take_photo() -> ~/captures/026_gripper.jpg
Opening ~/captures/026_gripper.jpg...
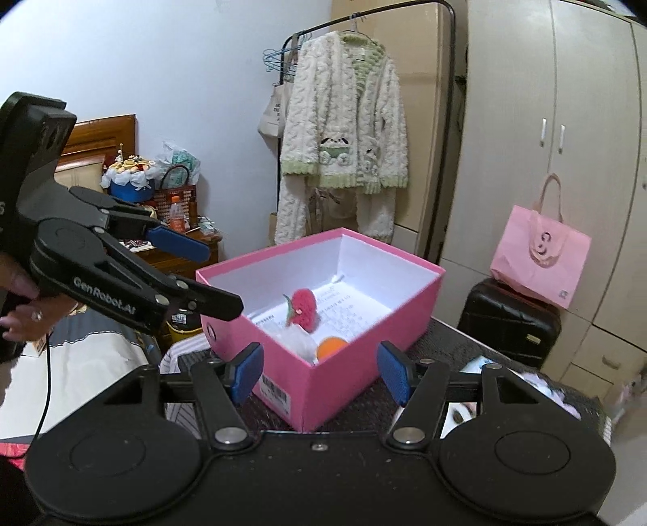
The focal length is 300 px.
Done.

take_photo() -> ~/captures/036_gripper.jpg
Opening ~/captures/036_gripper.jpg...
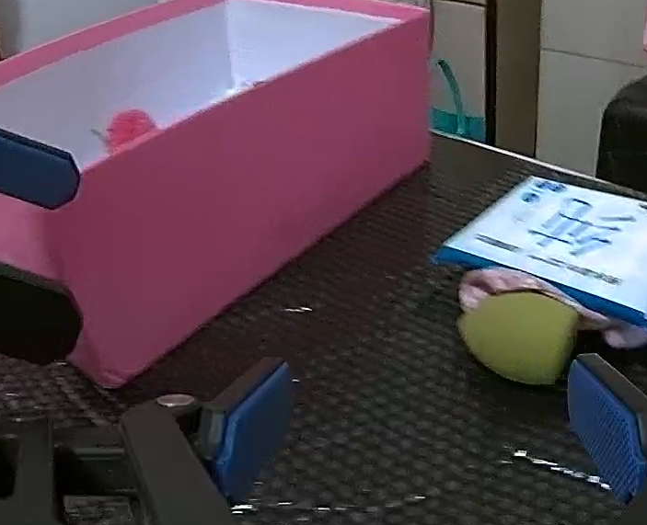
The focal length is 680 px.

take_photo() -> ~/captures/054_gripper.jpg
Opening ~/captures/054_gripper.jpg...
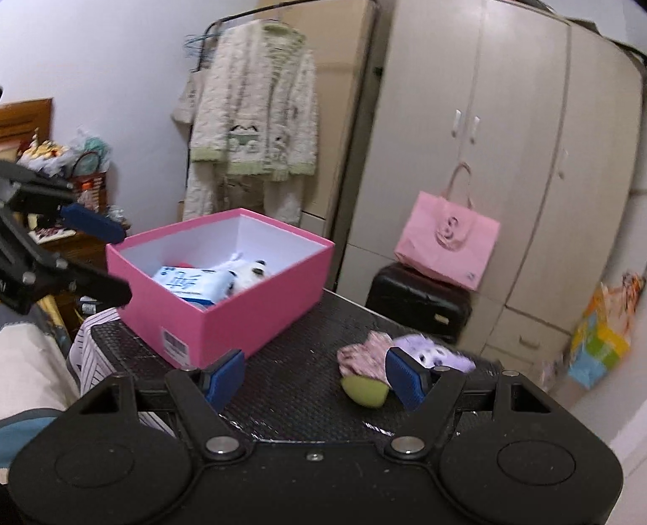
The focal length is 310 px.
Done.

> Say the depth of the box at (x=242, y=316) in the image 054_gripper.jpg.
Roughly 0.332 metres.
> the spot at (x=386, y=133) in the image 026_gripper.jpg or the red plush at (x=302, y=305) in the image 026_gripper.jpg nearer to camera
It's the red plush at (x=302, y=305) in the image 026_gripper.jpg.
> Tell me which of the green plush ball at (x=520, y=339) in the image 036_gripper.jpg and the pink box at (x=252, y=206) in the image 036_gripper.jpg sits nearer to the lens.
Pretty sure it's the green plush ball.
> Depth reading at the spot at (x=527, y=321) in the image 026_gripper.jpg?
Approximately 0.775 metres.
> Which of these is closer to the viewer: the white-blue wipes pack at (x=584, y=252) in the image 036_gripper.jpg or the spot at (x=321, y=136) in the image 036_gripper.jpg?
the white-blue wipes pack at (x=584, y=252) in the image 036_gripper.jpg
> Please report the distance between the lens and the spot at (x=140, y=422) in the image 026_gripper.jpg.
Its depth is about 0.054 metres.
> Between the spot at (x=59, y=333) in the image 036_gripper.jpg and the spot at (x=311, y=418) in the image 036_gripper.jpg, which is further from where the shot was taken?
The spot at (x=311, y=418) in the image 036_gripper.jpg is more distant.
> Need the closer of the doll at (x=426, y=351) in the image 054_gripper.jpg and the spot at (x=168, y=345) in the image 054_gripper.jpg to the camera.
Going with the spot at (x=168, y=345) in the image 054_gripper.jpg.
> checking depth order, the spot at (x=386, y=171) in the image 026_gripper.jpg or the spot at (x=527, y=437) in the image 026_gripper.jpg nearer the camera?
The spot at (x=527, y=437) in the image 026_gripper.jpg is nearer.
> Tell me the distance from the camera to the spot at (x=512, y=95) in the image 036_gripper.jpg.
1.294 metres, roughly.
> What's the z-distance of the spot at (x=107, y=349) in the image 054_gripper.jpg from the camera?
It's roughly 0.317 metres from the lens.
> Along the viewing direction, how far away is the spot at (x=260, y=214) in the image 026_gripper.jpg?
Approximately 1.696 metres.
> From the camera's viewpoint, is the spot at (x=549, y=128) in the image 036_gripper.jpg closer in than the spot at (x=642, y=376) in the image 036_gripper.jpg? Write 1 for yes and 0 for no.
0
